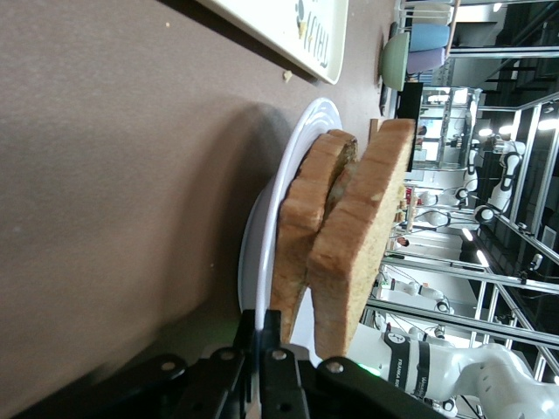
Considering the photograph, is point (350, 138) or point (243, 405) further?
point (350, 138)

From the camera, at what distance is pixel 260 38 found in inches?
7.12

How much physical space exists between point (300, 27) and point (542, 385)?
0.778 metres

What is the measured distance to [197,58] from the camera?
0.455 feet

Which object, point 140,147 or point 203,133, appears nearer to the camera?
point 140,147

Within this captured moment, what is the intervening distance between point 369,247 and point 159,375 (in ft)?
0.343

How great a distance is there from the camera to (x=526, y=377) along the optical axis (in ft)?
2.182

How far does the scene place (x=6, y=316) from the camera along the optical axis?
0.265ft

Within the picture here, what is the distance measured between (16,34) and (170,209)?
72 millimetres

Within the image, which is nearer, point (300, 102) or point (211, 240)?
point (211, 240)

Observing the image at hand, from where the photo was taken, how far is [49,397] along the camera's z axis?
0.094 m

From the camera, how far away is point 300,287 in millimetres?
172

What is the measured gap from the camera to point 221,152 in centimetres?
16.6

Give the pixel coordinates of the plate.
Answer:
(263,227)

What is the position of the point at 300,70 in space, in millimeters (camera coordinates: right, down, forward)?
(15, -113, 265)

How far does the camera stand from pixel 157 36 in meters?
0.116

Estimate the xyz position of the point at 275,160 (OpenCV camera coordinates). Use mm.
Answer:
(-5, -37, 235)
